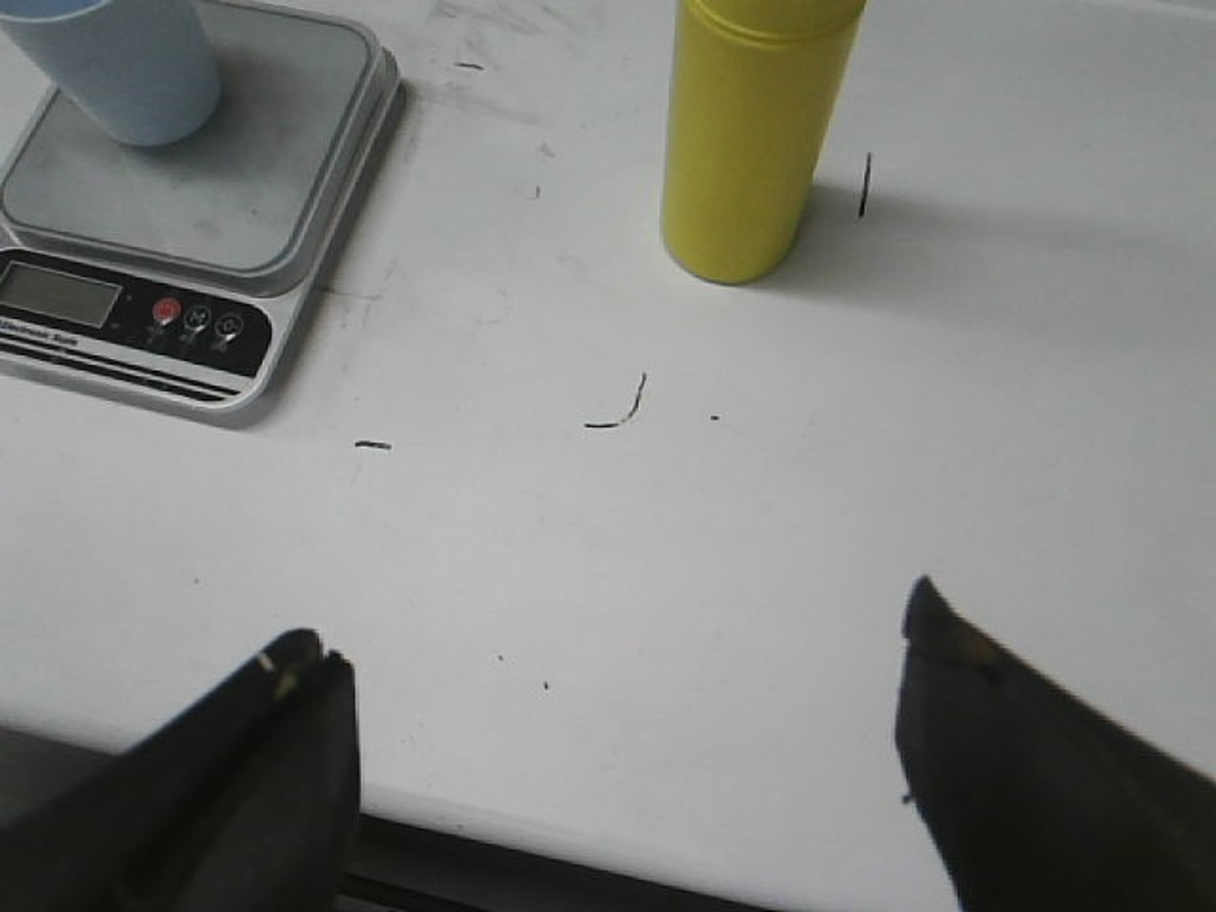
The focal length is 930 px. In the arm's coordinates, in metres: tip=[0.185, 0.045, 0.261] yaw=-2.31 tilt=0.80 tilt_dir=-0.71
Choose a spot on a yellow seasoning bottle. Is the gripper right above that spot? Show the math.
Yellow seasoning bottle: at (757, 71)
Spot straight below the gripper: (644, 814)
Offset right in the picture ~ 0.045 m
Offset up in the picture ~ 0.215 m
Picture right, in the arm's axes = (cos(yaw), sin(yaw)) = (cos(-2.31), sin(-2.31)) = (-0.674, -0.739)
Picture up, in the arm's axes = (-sin(yaw), cos(yaw)) = (0.739, -0.674)
Move = offset right * picture right + offset up * picture up = 0.045 * (-0.674, -0.739) + 0.215 * (0.739, -0.674) = (0.129, -0.178) m
New position = tip + move = (0.185, 0.045) + (0.129, -0.178) = (0.314, -0.133) m
Distance to move = sqrt(0.129**2 + (-0.178)**2) = 0.220 m
Lined up (within 0.02 m)? 0.220 >= 0.02, so no
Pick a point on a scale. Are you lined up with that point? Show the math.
Scale: at (158, 266)
Spot straight below the gripper: (644, 814)
Offset right in the picture ~ -0.204 m
Offset up in the picture ~ 0.220 m
Picture right, in the arm's axes = (cos(yaw), sin(yaw)) = (cos(-2.31), sin(-2.31)) = (-0.674, -0.739)
Picture up, in the arm's axes = (-sin(yaw), cos(yaw)) = (0.739, -0.674)
Move = offset right * picture right + offset up * picture up = -0.204 * (-0.674, -0.739) + 0.220 * (0.739, -0.674) = (0.300, 0.002) m
New position = tip + move = (0.185, 0.045) + (0.300, 0.002) = (0.485, 0.047) m
Distance to move = sqrt(0.300**2 + 0.002**2) = 0.300 m
Lined up (within 0.02 m)? 0.300 >= 0.02, so no
